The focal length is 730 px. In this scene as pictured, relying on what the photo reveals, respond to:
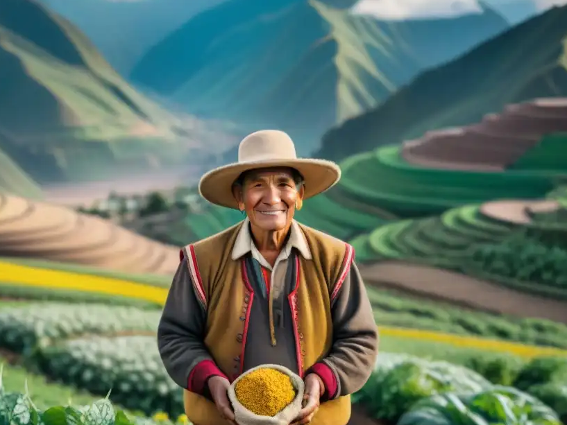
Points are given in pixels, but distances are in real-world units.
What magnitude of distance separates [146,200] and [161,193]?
725 mm

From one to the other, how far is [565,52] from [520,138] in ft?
36.9

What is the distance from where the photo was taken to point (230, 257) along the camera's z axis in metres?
2.39

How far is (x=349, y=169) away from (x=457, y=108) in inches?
408

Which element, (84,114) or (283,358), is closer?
(283,358)

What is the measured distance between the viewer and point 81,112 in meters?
24.6

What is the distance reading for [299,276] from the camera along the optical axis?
2.37 m

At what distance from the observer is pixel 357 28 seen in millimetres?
31972

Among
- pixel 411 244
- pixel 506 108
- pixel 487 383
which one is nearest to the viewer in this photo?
pixel 487 383

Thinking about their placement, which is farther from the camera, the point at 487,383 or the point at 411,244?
the point at 411,244

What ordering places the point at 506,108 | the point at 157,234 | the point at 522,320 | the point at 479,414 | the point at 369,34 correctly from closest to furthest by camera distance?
the point at 479,414 < the point at 522,320 < the point at 157,234 < the point at 506,108 < the point at 369,34

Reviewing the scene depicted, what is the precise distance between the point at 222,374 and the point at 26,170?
69.2ft

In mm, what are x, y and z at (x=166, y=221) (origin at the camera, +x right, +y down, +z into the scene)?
(-3073, 236, 19054)

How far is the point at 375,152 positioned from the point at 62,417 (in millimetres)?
20126

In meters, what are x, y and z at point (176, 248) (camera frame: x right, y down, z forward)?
(-2.47, 0.83, 16.80)

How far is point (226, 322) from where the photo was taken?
7.71 ft

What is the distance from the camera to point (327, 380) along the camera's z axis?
2267mm

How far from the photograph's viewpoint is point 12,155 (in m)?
21.9

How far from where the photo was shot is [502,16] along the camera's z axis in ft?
96.3

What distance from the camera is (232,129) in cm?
2904

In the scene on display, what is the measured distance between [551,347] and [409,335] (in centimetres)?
187

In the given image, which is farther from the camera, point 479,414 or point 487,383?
point 487,383

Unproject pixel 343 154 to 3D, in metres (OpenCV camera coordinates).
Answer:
(2.30, -2.22, 28.06)
